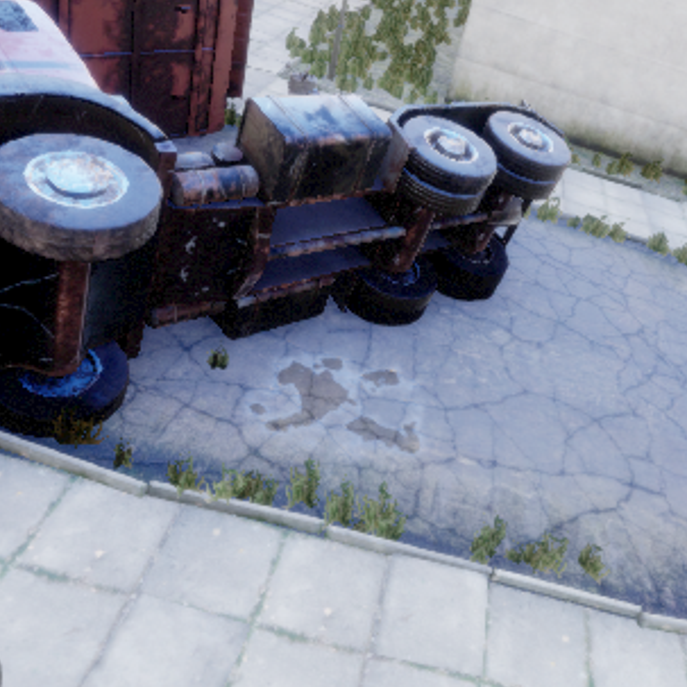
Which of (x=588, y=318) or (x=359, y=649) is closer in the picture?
(x=359, y=649)

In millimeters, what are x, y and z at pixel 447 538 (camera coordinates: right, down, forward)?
(1099, 1955, 7483)

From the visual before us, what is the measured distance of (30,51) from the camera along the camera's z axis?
7.20 m

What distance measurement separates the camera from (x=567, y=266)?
41.2 feet

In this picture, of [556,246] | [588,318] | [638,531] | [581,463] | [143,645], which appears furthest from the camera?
[556,246]

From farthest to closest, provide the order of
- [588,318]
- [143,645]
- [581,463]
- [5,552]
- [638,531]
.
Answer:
1. [588,318]
2. [581,463]
3. [638,531]
4. [5,552]
5. [143,645]

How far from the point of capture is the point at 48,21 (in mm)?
7689

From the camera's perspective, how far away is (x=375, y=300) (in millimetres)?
9849

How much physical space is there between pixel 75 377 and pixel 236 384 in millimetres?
1634

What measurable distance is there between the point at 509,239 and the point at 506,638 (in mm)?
6766

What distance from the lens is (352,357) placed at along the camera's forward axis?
31.1ft

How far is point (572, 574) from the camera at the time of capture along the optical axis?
289 inches

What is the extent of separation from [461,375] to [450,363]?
0.82 ft

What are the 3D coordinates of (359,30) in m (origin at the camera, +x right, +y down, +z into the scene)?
(0.50, -9.09, 20.59)

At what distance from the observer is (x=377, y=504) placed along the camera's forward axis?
7.29 metres

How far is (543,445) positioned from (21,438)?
5.55 meters

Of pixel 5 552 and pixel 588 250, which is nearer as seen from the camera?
pixel 5 552

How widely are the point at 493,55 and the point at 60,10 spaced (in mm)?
10278

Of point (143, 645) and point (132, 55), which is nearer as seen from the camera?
point (143, 645)

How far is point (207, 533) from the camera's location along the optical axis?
7.15 meters

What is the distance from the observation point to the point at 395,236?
9.44 metres

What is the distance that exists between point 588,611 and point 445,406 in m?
2.94

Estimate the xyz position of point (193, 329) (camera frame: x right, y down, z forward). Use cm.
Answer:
(-174, -21, 939)
